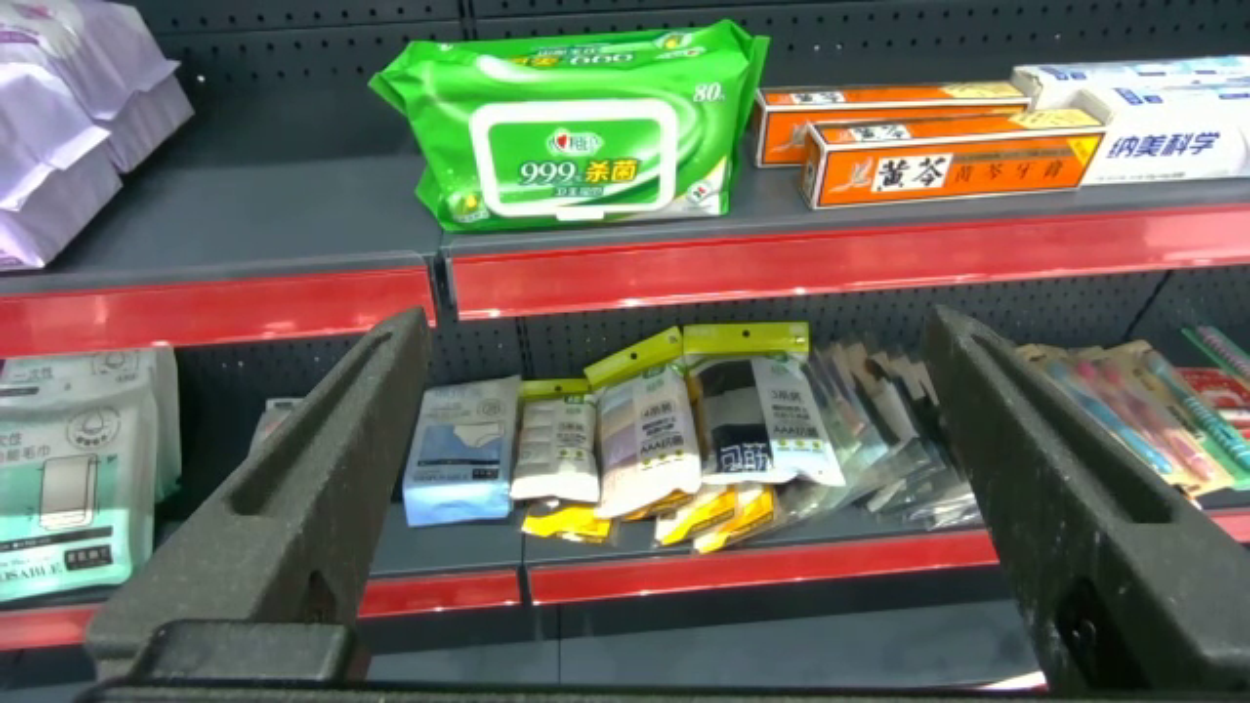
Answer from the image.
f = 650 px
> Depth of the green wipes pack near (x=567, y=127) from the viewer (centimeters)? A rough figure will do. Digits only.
35
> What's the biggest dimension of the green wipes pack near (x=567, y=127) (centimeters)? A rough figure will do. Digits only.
18
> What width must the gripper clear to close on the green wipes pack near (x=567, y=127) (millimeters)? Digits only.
106
